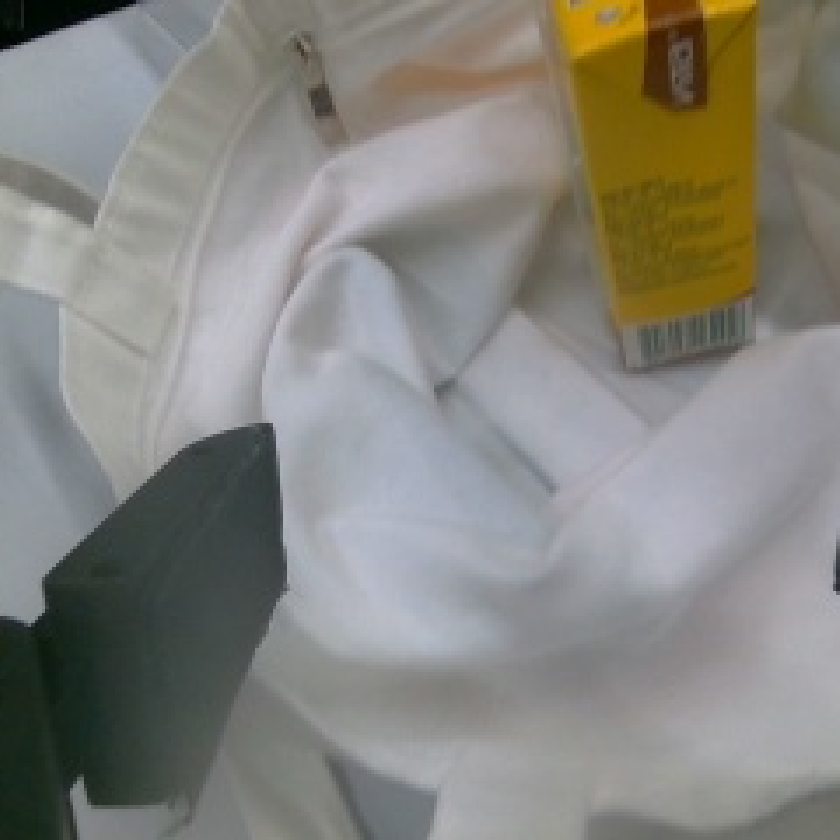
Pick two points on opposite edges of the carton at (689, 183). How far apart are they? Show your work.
Physical size ≈ 4.3 cm
Endpoints: (582, 183), (754, 183)
Size in pixels = 754 - 582 = 172 px
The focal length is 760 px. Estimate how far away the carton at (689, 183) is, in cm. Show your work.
Depth = focal length * physical size / size in pixels = 760 * 4.3 / 172 = 19.0 cm
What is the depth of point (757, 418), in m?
0.18
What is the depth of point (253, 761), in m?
0.18
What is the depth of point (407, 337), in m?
0.22
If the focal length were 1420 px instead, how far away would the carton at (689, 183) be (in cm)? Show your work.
Depth = focal length * physical size / size in pixels = 1420 * 4.3 / 172 = 35.5 cm
